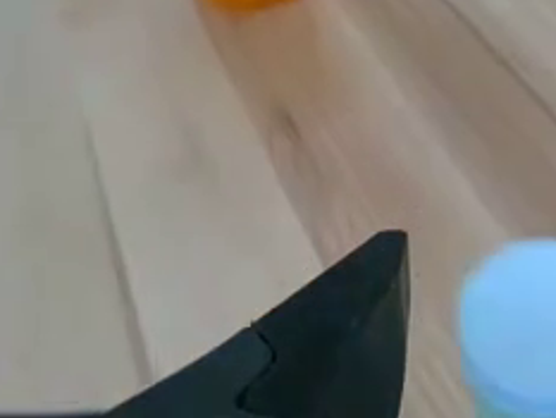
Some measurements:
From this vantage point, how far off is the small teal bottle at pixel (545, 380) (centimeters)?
10.1cm
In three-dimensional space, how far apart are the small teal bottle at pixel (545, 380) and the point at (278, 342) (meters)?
0.046m
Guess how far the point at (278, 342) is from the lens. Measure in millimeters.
74mm
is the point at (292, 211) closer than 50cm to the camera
yep
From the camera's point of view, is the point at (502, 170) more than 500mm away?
nope
